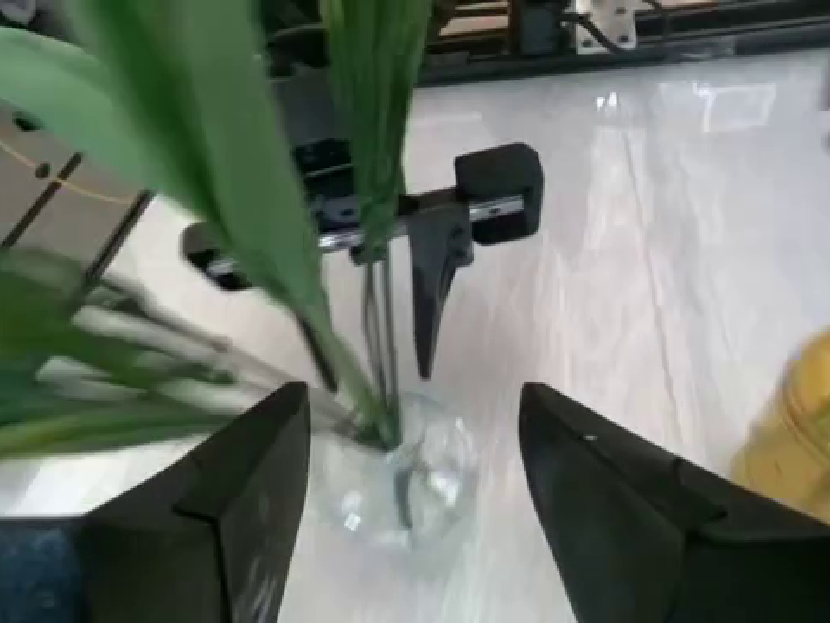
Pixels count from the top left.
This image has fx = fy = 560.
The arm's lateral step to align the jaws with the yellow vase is 15.9 centimeters to the right.
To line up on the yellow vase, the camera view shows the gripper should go down.
